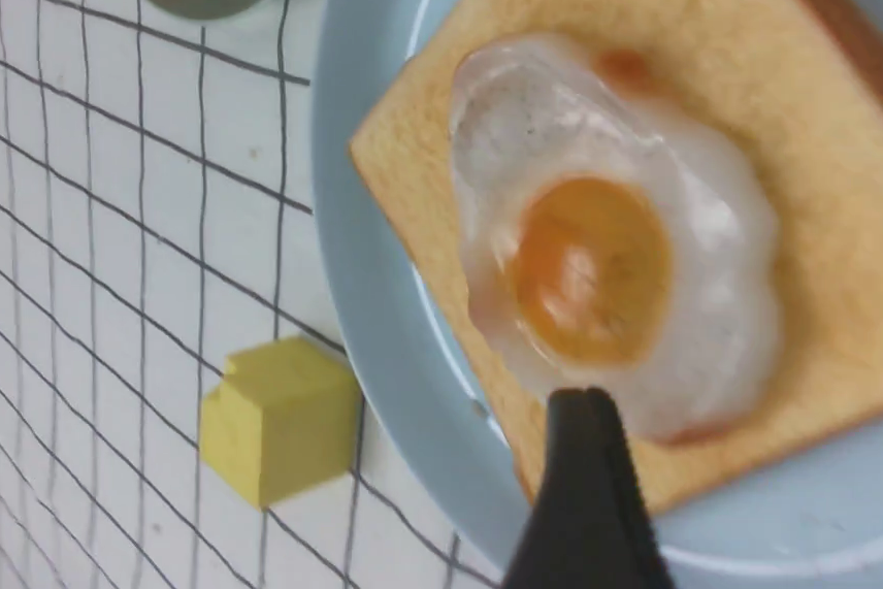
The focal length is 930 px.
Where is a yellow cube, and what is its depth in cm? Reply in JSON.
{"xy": [280, 412], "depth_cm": 27.8}
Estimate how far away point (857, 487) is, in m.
0.17
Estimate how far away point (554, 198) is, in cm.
18.3
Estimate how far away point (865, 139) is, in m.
0.14
